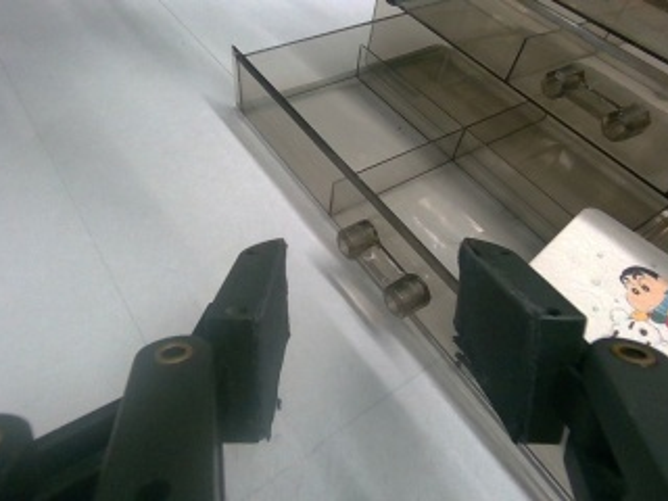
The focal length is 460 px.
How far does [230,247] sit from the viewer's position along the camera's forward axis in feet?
0.54

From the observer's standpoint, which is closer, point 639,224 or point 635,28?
point 635,28

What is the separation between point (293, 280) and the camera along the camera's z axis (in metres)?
0.16

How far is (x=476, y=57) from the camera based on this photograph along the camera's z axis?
0.613 feet

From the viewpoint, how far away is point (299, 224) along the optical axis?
0.17 m

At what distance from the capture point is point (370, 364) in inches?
5.58

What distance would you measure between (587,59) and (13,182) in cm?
21.1

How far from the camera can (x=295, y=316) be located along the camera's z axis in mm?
149

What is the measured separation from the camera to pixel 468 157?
207 millimetres

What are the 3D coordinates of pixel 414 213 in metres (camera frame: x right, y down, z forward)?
(0.032, -0.015, 0.183)

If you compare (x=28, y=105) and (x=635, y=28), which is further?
(x=28, y=105)

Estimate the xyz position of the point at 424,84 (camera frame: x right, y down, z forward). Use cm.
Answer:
(4.3, -7.9, 21.6)

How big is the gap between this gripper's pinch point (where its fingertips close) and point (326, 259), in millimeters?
53

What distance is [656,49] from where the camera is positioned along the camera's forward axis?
133 millimetres

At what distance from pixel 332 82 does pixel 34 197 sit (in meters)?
0.14

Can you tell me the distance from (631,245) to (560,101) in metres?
0.06

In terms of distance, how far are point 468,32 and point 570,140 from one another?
0.06m

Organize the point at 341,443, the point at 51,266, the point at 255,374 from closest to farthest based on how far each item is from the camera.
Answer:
1. the point at 255,374
2. the point at 341,443
3. the point at 51,266

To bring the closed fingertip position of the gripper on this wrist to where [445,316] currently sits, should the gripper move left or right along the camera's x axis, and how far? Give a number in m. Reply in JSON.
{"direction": "right", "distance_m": 0.025}

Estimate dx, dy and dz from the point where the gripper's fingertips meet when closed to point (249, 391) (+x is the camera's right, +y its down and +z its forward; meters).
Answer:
(-0.023, 0.017, -0.037)

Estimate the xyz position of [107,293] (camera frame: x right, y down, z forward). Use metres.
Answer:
(-0.073, 0.014, 0.147)

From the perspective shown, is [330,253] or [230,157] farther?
[230,157]

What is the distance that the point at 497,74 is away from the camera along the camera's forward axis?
0.18 m

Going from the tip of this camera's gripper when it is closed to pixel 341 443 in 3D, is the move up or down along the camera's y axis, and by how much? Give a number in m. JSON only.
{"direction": "down", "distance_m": 0.048}

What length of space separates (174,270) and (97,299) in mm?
25

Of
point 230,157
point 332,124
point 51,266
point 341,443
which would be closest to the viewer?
point 341,443

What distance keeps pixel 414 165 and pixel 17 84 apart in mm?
184
